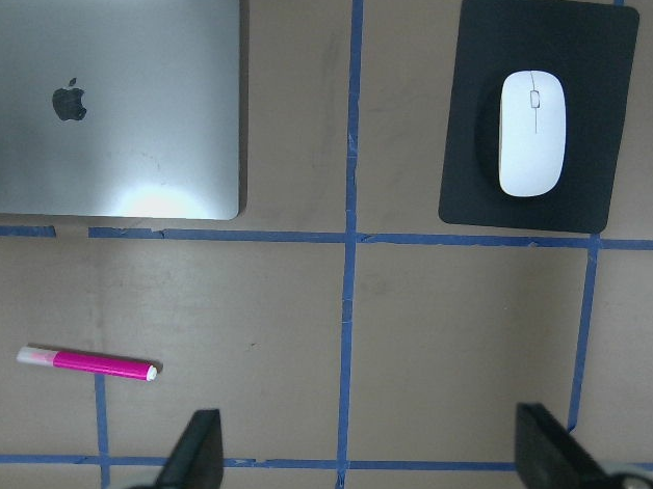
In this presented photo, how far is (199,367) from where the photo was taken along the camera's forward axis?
1.598 ft

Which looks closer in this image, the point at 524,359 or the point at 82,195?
the point at 82,195

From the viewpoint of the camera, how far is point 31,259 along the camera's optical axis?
46.7cm

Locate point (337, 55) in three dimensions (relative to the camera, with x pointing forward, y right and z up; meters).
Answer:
(0.435, 0.010, 0.172)

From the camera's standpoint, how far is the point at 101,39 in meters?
0.43

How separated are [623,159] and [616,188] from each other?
0.092 ft

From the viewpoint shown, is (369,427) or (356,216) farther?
(369,427)

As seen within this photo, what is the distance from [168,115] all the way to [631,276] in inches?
18.61

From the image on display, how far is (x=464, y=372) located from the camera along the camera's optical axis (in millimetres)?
489

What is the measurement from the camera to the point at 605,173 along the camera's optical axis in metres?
0.45

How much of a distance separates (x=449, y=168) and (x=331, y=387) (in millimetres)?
248

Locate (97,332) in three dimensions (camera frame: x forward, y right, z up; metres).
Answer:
(0.480, -0.227, -0.088)

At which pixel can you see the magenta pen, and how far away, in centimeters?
[87,360], 47.5 centimeters

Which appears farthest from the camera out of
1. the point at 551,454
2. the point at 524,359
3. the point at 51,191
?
the point at 524,359

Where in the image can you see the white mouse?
(532,133)

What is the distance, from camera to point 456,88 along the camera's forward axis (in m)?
0.44

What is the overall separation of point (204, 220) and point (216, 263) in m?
0.04

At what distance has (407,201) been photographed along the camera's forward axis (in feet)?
1.50

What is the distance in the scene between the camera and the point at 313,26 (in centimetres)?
43.1
